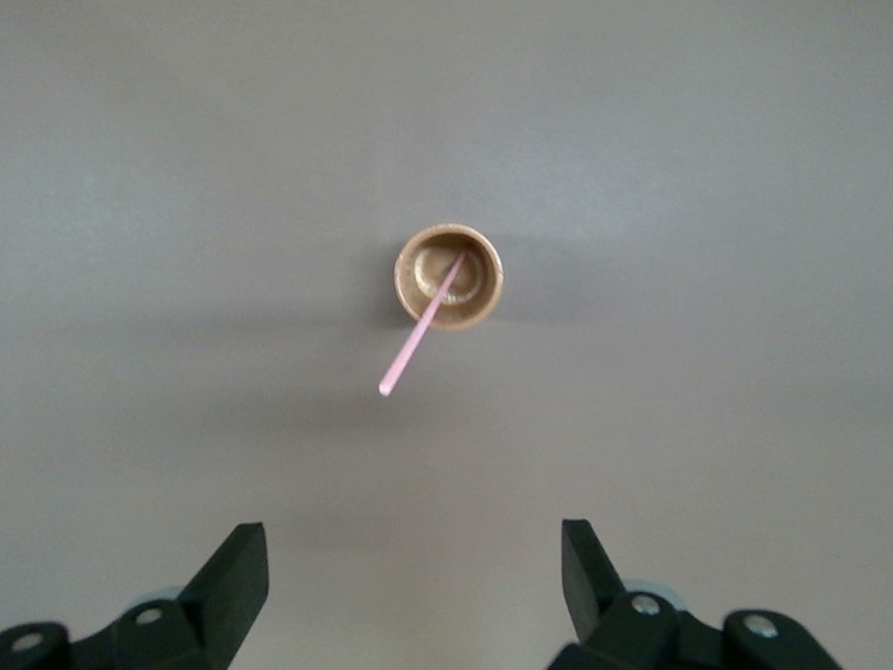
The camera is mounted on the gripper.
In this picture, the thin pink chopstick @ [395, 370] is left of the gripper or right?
left
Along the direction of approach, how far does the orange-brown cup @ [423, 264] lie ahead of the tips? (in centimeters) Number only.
35.0
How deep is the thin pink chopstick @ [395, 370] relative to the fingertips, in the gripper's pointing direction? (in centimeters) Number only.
20.3
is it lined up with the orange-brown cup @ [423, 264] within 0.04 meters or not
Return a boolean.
False
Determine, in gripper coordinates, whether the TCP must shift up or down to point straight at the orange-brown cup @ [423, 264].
up
